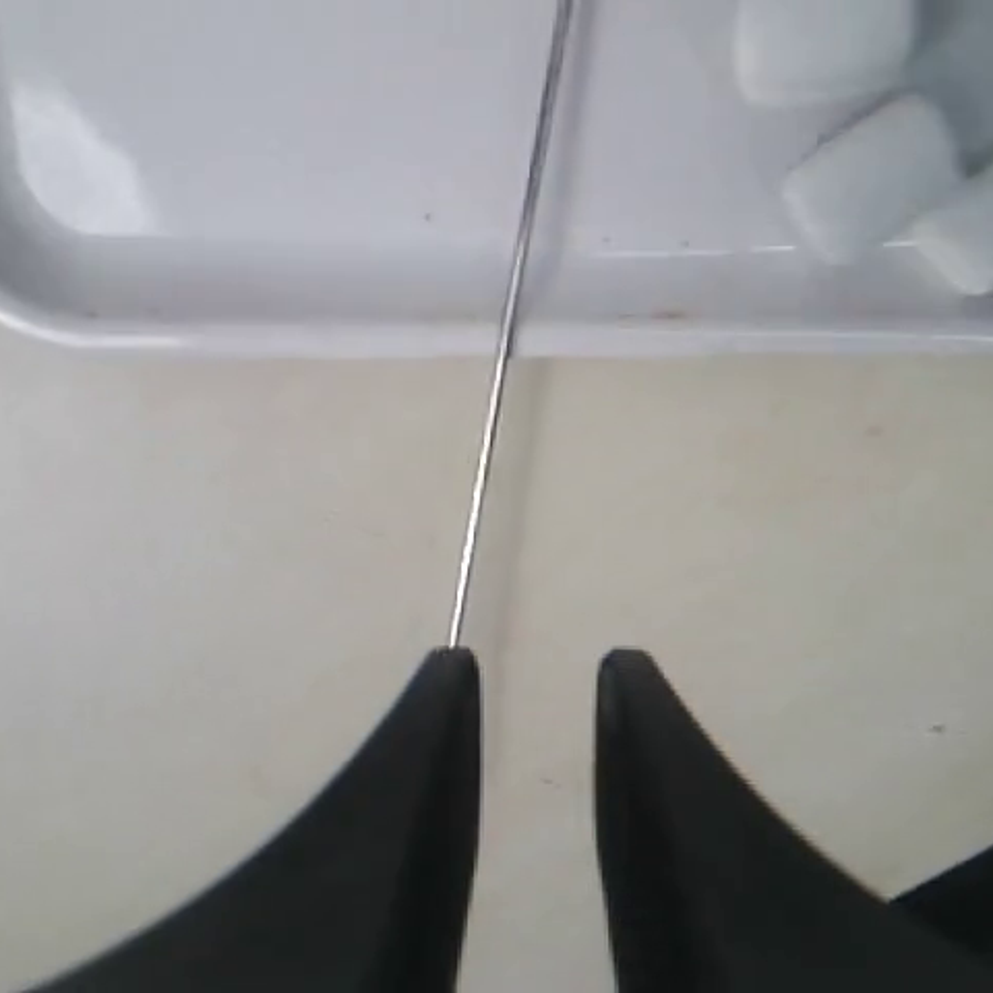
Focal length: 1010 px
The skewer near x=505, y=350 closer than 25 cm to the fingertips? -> yes
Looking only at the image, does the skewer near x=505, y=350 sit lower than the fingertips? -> no
